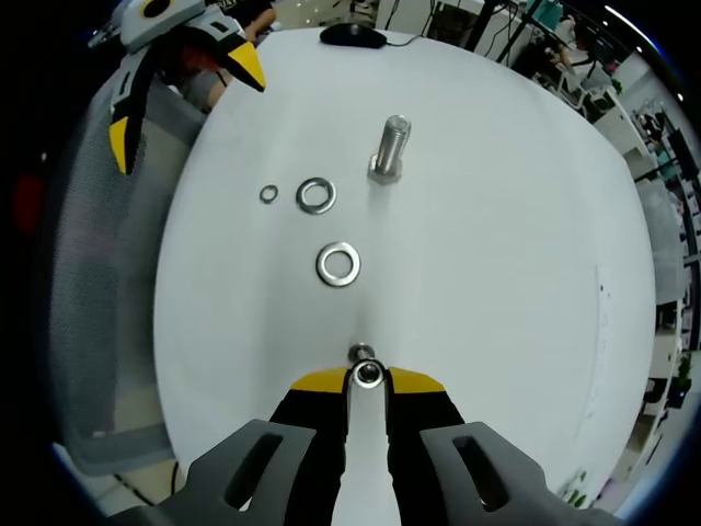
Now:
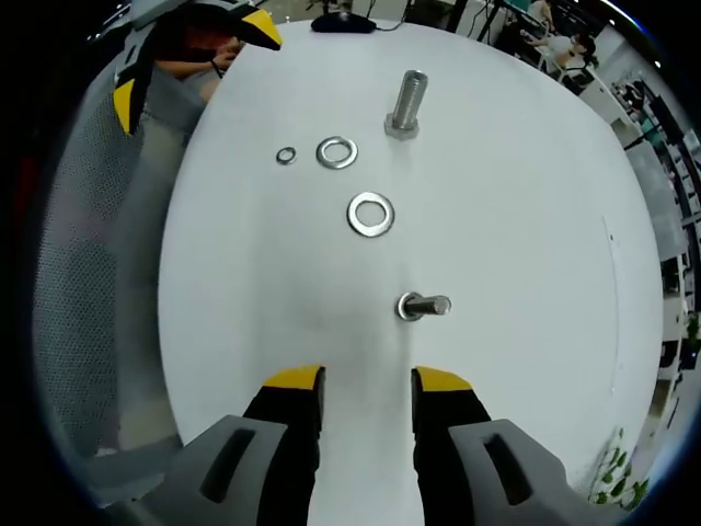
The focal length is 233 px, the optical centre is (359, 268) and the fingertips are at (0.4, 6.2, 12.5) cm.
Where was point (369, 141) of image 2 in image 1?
[350, 185]
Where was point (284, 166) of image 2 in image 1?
[266, 205]
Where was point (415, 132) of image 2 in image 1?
[398, 176]
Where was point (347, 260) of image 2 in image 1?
[312, 306]
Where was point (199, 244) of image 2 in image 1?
[190, 272]
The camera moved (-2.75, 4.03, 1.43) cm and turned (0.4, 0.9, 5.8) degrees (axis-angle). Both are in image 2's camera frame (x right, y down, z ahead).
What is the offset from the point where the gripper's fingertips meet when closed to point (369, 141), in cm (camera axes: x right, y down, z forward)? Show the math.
In image 1: (350, 185)
Lens distortion: too large to triangulate
Depth by eye ≈ 18.5 cm
Right of the camera ≈ 0.9 cm
Down from the camera ≈ -11.2 cm
Offset = (right, down, depth) − fingertips = (0.9, -11.2, 18.5) − (0.4, 6.2, 12.5) = (0.5, -17.4, 6.0) cm
Between the fingers? no
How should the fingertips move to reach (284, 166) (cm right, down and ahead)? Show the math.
In image 1: (266, 205)
Lens distortion: too large to triangulate
Depth by eye ≈ 17.6 cm
Right of the camera ≈ -6.2 cm
Down from the camera ≈ -8.6 cm
Offset = (right, down, depth) − fingertips = (-6.2, -8.6, 17.6) − (0.4, 6.2, 12.5) = (-6.6, -14.8, 5.1) cm
Between the fingers? no
